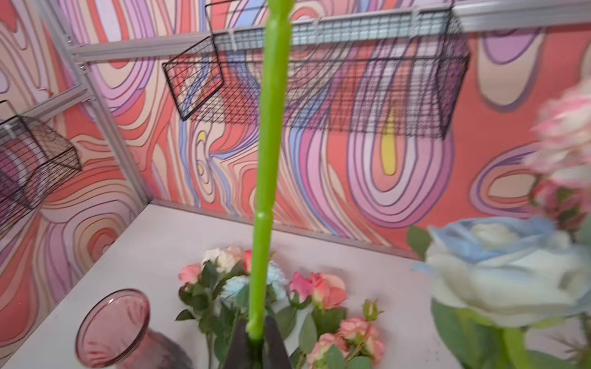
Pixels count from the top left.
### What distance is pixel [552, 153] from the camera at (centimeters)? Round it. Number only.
17

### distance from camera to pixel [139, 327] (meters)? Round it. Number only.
0.39

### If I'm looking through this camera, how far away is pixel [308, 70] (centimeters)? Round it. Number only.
51

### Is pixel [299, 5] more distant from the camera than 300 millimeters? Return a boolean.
True

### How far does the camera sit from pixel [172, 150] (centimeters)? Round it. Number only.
73

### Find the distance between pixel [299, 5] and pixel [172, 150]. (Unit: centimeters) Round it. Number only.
49

